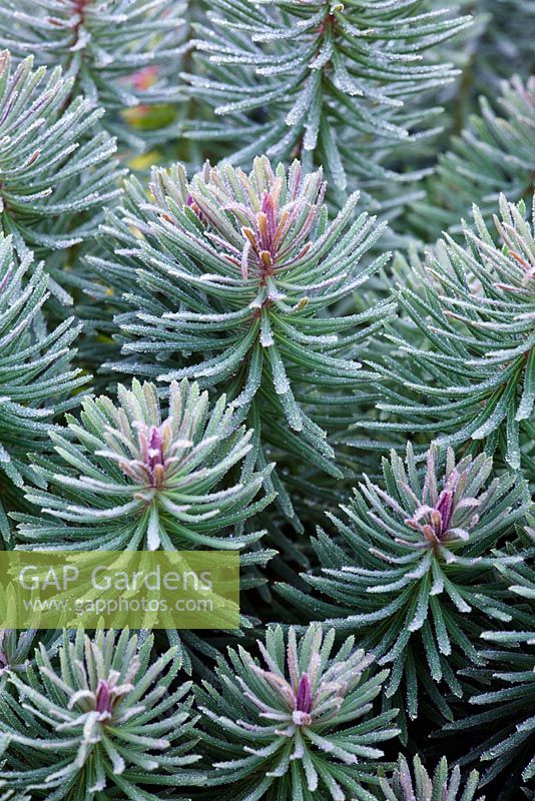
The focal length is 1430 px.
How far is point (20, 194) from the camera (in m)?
0.507
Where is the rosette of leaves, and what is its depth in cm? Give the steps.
Position in the image: (250, 298)
Opposite edges: (163, 169), (338, 476)
Size in the image = √((338 − 163)² + (476 − 169)²) = 353 px
True size ≈ 11.5 cm
Distance = focal length × true size / size in the image = 1430 × 11.5 / 353 = 46.6 cm
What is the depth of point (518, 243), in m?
0.457
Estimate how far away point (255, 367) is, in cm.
47.0
